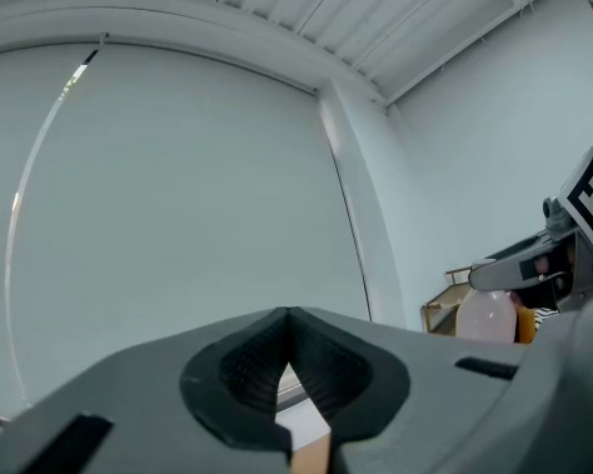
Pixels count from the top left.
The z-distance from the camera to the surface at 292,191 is 102 centimetres.
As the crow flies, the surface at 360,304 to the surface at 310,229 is 58 centimetres.
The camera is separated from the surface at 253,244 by 82 centimetres.
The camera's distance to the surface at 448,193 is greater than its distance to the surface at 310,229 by 52 centimetres.
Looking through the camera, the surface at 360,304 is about 114 centimetres away.
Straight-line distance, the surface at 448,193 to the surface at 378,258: 119 centimetres.
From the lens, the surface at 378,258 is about 114 centimetres away.
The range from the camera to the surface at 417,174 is 178 centimetres.
